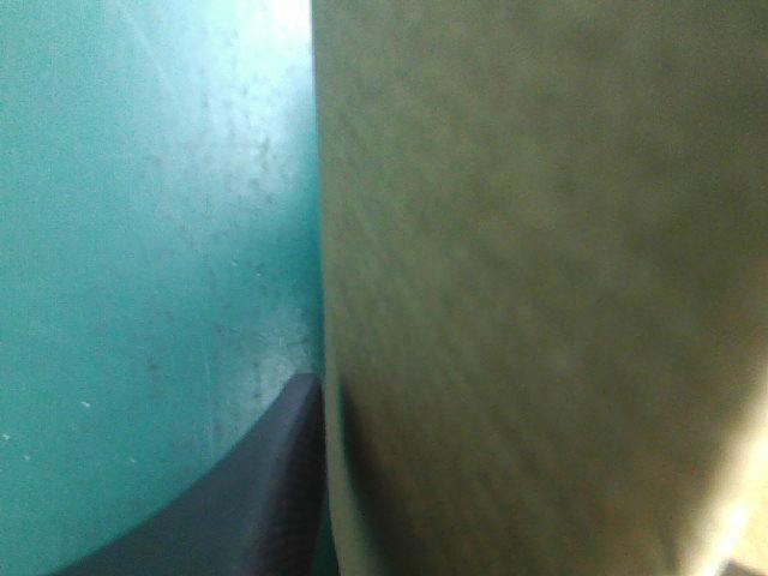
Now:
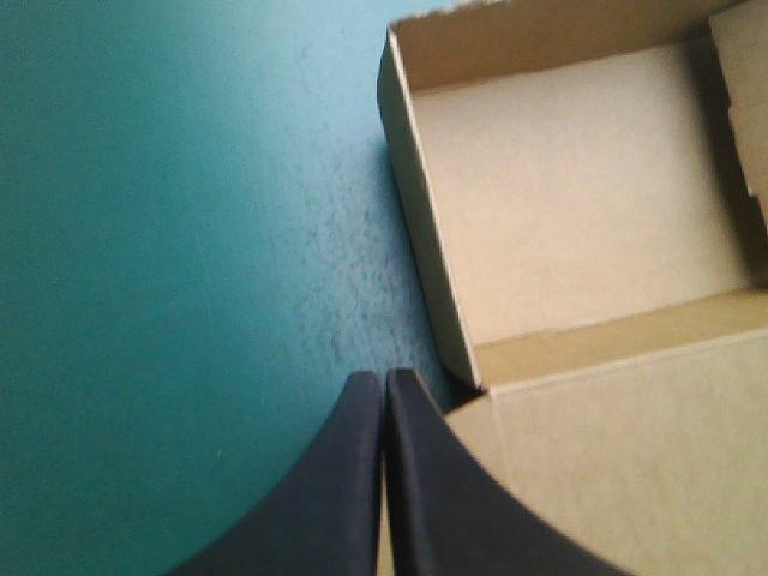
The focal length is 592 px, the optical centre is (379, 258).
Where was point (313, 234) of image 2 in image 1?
[158, 165]
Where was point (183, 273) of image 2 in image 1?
out of view
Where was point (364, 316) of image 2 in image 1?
[216, 325]
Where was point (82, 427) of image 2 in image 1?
out of view
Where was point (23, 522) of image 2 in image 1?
out of view
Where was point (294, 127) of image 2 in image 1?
out of view
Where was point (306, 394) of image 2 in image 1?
[91, 430]
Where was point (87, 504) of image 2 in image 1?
out of view
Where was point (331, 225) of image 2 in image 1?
[194, 156]
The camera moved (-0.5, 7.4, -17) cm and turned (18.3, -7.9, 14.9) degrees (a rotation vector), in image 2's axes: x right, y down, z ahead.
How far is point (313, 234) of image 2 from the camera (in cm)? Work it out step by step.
In image 1: (158, 165)
Lens distortion: small
With the camera's turn undone = (158, 165) rotated by (-18.3, 7.9, -14.9) degrees = (253, 402)
Disparity in y = 402 - 234 = 168 px
Pixels from centre = 402 - 258 = 144 px
Depth = (focal length * move down - pixels from centre * move ahead) / disparity = (592 * 7.4 - 144 * (-17)) / 168 = (4380.8 - (-2448)) / 168 = 6828.8 / 168 = 40.6 cm
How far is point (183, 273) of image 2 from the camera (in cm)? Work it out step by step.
In image 1: out of view, so can't triangulate
Estimated depth ~ 39.6 cm
